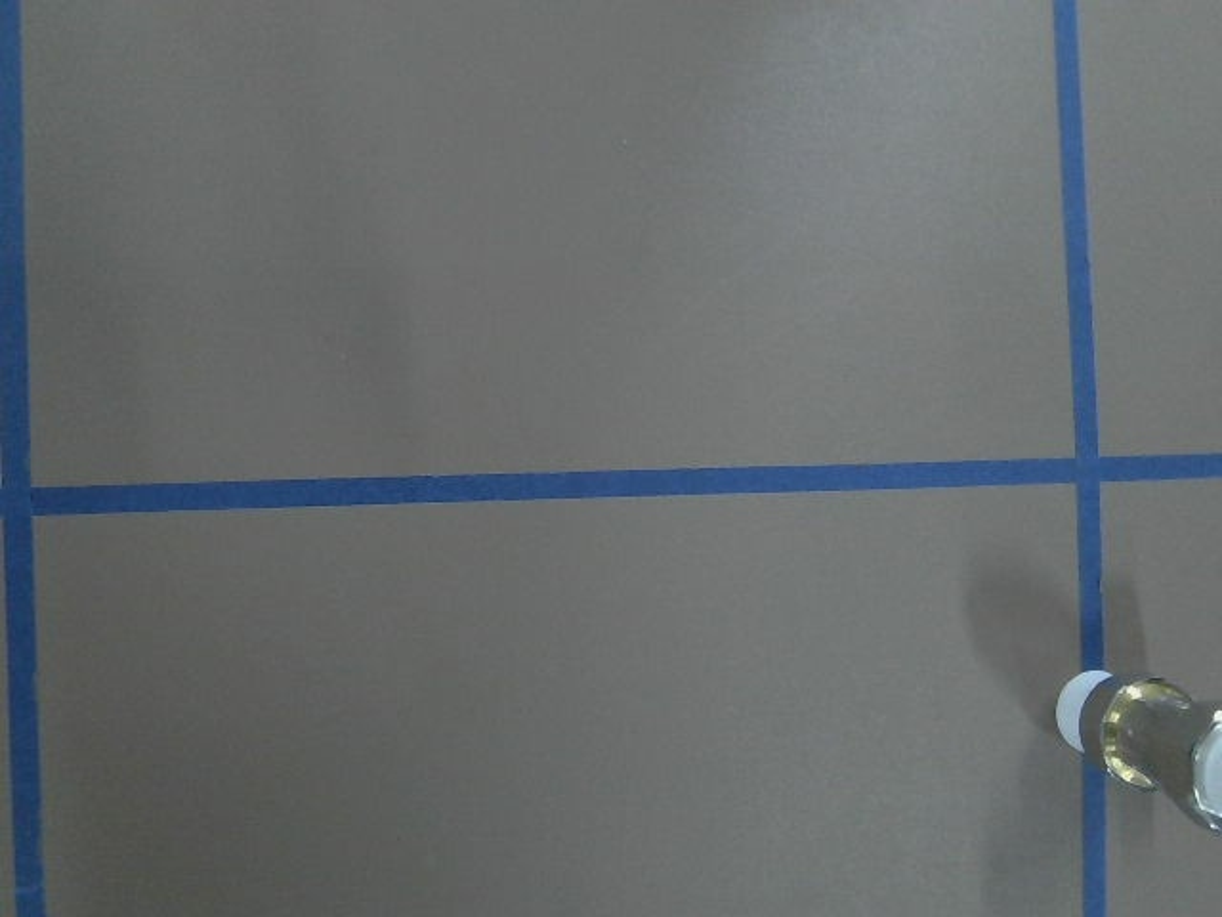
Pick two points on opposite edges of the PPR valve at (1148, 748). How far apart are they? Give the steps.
Physical span ≈ 3.9 cm
Endpoints: (1129, 784), (1181, 688)
Span in the image = √((1181 − 1129)² + (784 − 688)²) = 109 px
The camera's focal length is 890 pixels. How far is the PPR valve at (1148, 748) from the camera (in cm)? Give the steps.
Distance from the camera = focal length × physical span ÷ span in the image = 890 × 3.9 ÷ 109 = 31.8 cm
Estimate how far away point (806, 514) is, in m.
0.342
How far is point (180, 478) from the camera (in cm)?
31.9
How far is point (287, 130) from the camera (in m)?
0.322
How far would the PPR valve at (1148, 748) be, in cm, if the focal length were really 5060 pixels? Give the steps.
Distance from the camera = focal length × physical span ÷ span in the image = 5060 × 3.9 ÷ 109 = 181.0 cm
